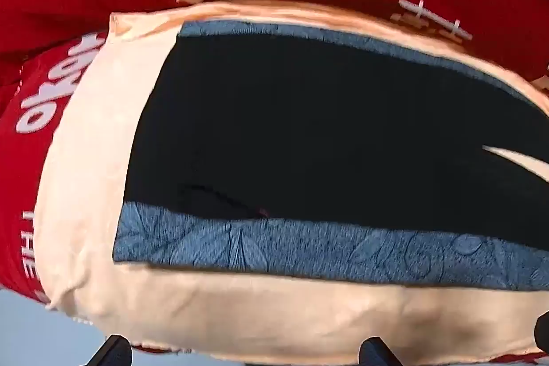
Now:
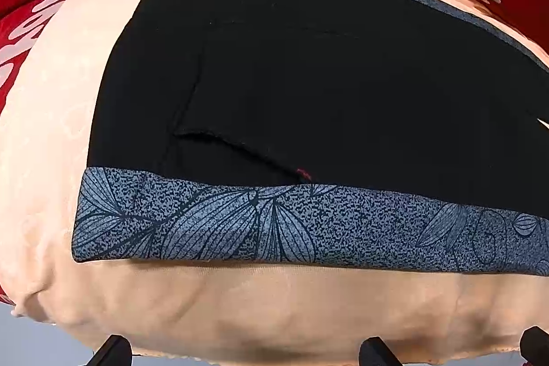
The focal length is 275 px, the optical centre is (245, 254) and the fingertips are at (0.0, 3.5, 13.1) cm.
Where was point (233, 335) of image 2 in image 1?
[218, 328]
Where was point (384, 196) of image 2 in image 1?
[318, 226]
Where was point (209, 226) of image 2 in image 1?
[200, 244]
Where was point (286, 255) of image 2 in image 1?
[248, 265]
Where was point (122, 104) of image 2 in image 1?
[149, 159]
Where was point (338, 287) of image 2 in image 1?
[289, 291]
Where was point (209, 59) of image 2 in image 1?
[208, 128]
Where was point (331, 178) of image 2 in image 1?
[282, 215]
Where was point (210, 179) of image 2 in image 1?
[202, 215]
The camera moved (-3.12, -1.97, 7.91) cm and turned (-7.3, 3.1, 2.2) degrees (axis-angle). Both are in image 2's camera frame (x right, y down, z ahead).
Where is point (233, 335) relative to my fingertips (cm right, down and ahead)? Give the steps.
In image 1: (218, 328)
Lens distortion: small
Corrected for the turn = (218, 328) rotated by (7.3, -3.1, -2.2) degrees = (206, 293)
Disparity in y = 293 - 335 = -42 px
Pixels from centre = 293 - 254 = 39 px
Depth = (focal length · move down - pixels from centre · move ahead) / disparity = (275 · (-1.97) - 39 · 7.91) / (-42) = (-541.75 - 308.49) / (-42) = -850.24 / (-42) = 20.2 cm
Right of the camera ≈ -0.9 cm
Down from the camera ≈ 6.1 cm
From the fingertips = (right, down, depth) - fingertips = (-0.9, 6.1, 20.2) - (0.0, 3.5, 13.1) = (-0.9, 2.6, 7.1) cm
If I closed now, would that point be between the fingertips? no
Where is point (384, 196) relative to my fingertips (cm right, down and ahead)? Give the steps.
In image 1: (318, 226)
Lens distortion: too large to triangulate
Depth ≈ 13.8 cm
Right of the camera ≈ 7.8 cm
Down from the camera ≈ -3.3 cm
From the fingertips = (right, down, depth) - fingertips = (7.8, -3.3, 13.8) - (0.0, 3.5, 13.1) = (7.8, -6.8, 0.7) cm
If I closed now, would that point be between the fingertips? no
